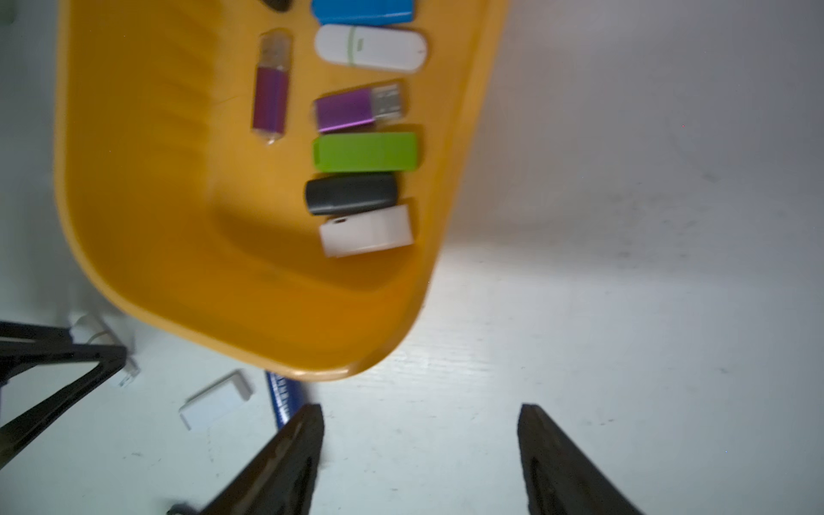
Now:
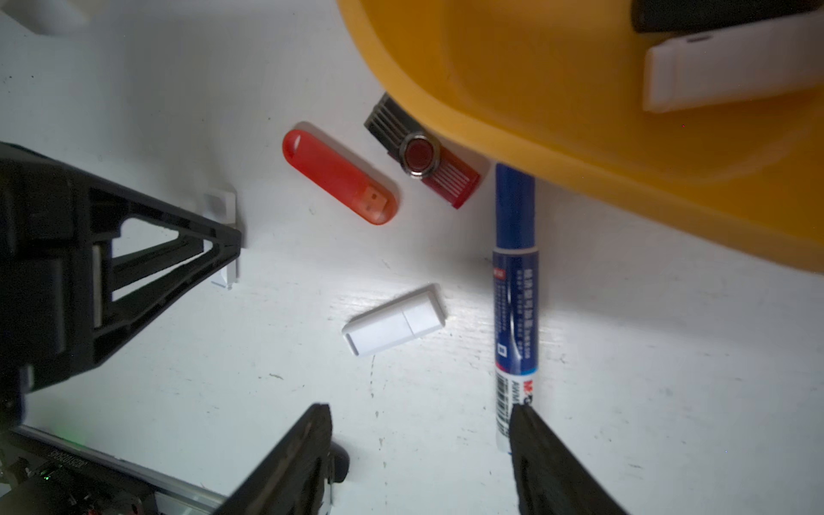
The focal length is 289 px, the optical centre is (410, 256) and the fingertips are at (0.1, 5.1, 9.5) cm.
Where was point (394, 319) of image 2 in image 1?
[210, 399]
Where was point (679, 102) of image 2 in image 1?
[341, 253]
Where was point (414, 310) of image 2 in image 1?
[222, 390]
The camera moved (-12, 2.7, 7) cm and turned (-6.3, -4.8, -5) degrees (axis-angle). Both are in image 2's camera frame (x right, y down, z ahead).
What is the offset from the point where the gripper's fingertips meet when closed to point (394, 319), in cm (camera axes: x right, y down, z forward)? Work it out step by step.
In image 1: (210, 399)
Lens distortion: small
With the camera's turn undone = (210, 399) rotated by (6.3, 4.8, 5) degrees = (242, 340)
Shift in x = 242 - 394 = -152 px
Pixels from centre = 242 - 410 = -168 px
Depth = (focal length * move right - pixels from centre * move ahead) / shift = (289 * (-12) - (-168) * 7) / (-152) = (-3468 - (-1176)) / (-152) = -2292 / (-152) = 15.1 cm
Right of the camera ≈ -0.9 cm
Down from the camera ≈ 3.1 cm
Offset = (right, down, depth) - fingertips = (-0.9, 3.1, 15.1) - (0.1, 5.1, 9.5) = (-1.0, -2.0, 5.6) cm
Would the fingertips close on that exact spot? no
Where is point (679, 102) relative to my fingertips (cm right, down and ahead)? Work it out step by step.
In image 1: (341, 253)
Lens distortion: small
With the camera's turn undone = (341, 253) rotated by (6.3, 4.8, 5) degrees = (368, 216)
Shift in x = 368 - 679 = -311 px
Pixels from centre = 368 - 410 = -42 px
Depth = (focal length * move right - pixels from centre * move ahead) / shift = (289 * (-12) - (-42) * 7) / (-311) = (-3468 - (-294)) / (-311) = -3174 / (-311) = 10.2 cm
Right of the camera ≈ 9.5 cm
Down from the camera ≈ -5.1 cm
Offset = (right, down, depth) - fingertips = (9.5, -5.1, 10.2) - (0.1, 5.1, 9.5) = (9.4, -10.2, 0.7) cm
Would the fingertips close on that exact spot? no
